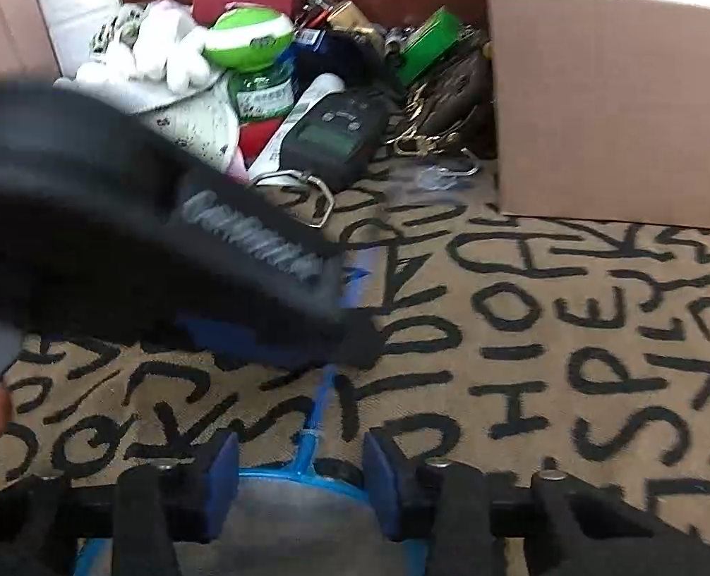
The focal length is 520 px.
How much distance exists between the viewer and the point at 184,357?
8.10 inches

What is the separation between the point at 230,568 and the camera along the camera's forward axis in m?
0.135

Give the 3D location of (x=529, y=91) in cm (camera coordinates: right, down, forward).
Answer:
(8.0, -8.9, 21.8)

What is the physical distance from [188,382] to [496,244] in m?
0.152

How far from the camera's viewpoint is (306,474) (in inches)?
6.22

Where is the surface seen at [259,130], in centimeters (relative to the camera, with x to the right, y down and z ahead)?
(-6.5, -11.1, 35.6)

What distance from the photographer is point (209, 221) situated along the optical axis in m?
0.085

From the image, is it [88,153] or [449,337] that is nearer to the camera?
[88,153]

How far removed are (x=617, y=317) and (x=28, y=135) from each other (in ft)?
0.686

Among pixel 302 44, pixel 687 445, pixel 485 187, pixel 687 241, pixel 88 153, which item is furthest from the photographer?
pixel 302 44

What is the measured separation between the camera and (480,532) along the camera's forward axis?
0.071m

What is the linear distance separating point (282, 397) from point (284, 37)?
0.838 feet

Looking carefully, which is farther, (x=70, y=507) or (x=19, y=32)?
(x=19, y=32)

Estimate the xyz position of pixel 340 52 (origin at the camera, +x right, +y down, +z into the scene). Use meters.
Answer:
(-0.008, -0.189, 0.395)

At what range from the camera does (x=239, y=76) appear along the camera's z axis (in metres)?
0.350

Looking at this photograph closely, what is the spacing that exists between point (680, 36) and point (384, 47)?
0.226m

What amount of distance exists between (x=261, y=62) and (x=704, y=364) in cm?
31.7

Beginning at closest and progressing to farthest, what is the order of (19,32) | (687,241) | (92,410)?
(92,410)
(687,241)
(19,32)

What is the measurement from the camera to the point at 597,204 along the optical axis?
25.0 cm

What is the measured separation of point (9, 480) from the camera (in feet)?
0.531

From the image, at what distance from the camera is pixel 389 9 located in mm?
447

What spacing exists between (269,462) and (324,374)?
42mm
